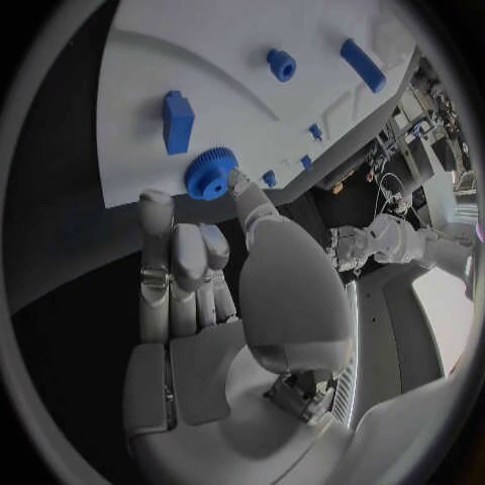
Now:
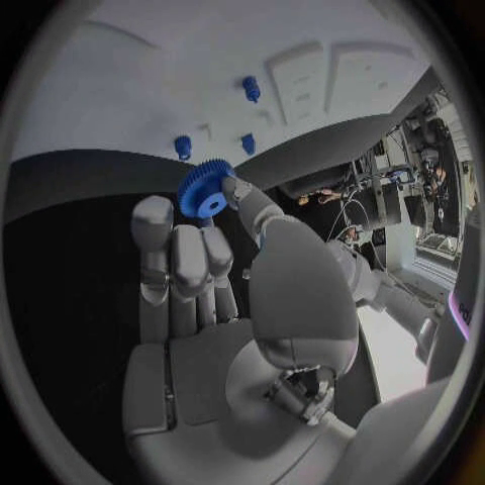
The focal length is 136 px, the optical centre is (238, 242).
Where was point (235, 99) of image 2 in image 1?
[303, 136]
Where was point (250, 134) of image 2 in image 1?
[306, 154]
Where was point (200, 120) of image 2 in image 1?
[281, 155]
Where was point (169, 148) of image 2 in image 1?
[258, 178]
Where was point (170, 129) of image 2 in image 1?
[263, 165]
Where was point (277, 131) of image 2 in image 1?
[322, 145]
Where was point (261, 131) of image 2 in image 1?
[313, 149]
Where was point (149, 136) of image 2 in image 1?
[250, 173]
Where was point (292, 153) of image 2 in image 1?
[330, 153]
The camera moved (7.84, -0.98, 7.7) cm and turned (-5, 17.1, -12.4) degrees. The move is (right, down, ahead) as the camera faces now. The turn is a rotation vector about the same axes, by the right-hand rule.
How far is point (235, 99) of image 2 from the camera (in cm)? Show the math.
In image 1: (303, 136)
Lens distortion: too large to triangulate
Depth ≈ 11.2 cm
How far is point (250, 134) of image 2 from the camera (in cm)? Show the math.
In image 1: (306, 154)
Lens distortion: too large to triangulate
Depth ≈ 18.1 cm
